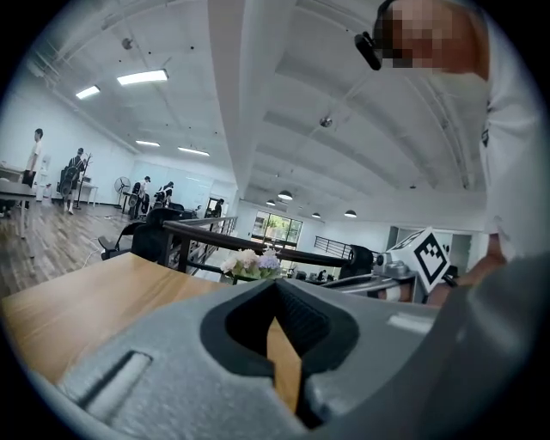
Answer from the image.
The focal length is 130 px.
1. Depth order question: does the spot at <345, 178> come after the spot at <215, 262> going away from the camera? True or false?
True
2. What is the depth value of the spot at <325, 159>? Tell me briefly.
It's 4.03 metres away.
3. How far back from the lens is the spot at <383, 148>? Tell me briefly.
Around 2.66 metres.
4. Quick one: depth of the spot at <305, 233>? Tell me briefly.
7.20 metres from the camera.
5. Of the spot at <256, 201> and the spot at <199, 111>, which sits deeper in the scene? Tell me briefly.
The spot at <256, 201>.
